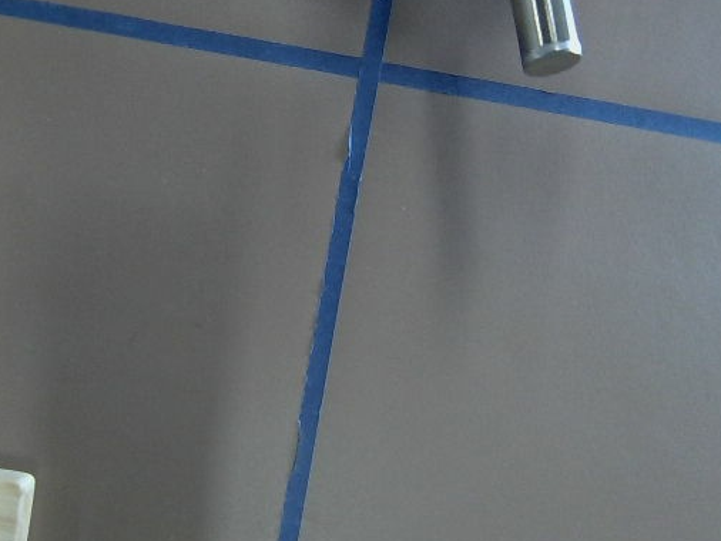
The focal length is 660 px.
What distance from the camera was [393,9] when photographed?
328 mm

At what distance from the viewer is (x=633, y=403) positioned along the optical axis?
340 millimetres

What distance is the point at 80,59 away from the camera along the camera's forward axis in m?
0.32

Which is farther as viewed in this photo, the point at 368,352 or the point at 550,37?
the point at 368,352

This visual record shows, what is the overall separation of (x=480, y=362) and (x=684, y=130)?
15.6 cm

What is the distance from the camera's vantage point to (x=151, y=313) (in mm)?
322

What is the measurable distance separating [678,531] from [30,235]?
35.9cm

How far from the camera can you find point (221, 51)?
322 millimetres

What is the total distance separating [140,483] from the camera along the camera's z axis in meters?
0.32

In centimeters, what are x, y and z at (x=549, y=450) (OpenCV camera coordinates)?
(9.5, 9.1, 33.7)

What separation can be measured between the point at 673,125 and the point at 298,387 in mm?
230

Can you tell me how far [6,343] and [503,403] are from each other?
24.9 centimetres

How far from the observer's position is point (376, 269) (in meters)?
0.33

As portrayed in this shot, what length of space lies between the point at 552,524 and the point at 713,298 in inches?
5.56

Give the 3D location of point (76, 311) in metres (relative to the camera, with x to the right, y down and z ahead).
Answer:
(-0.140, 0.020, 0.320)

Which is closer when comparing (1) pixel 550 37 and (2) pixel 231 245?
(1) pixel 550 37

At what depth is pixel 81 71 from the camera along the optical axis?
317 millimetres

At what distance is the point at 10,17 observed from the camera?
31.5 centimetres

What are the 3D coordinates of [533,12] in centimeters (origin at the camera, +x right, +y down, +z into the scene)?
(5.7, -8.5, 22.0)

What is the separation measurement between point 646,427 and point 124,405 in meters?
0.26
